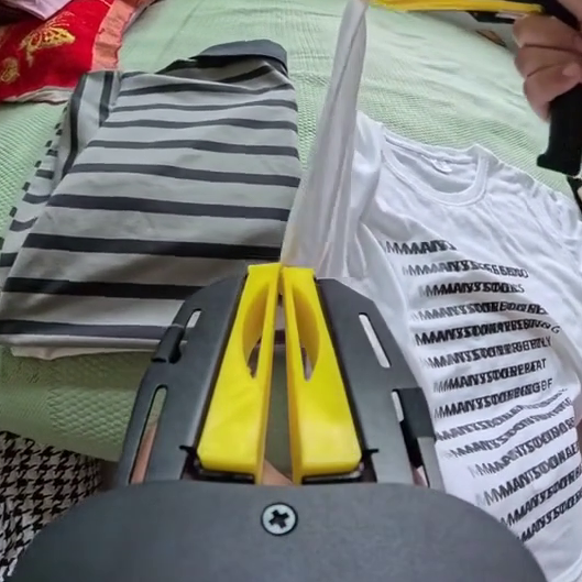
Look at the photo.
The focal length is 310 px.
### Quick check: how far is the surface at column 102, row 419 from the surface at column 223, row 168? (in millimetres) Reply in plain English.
The surface at column 223, row 168 lies at a distance from the surface at column 102, row 419 of about 279 millimeters.

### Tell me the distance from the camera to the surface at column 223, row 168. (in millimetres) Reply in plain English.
The distance between the lens and the surface at column 223, row 168 is 297 millimeters.

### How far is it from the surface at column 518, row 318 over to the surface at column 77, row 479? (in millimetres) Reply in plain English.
From the surface at column 518, row 318 to the surface at column 77, row 479 it is 769 millimeters.

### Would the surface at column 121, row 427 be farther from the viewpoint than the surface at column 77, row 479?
no

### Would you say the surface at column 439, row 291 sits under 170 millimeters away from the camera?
no

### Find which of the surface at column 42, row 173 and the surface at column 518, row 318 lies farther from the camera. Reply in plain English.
Between the surface at column 518, row 318 and the surface at column 42, row 173, the one that lies farther from the camera is the surface at column 518, row 318.

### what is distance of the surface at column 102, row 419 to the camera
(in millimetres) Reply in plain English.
The estimated depth of the surface at column 102, row 419 from the camera is 253 millimeters.

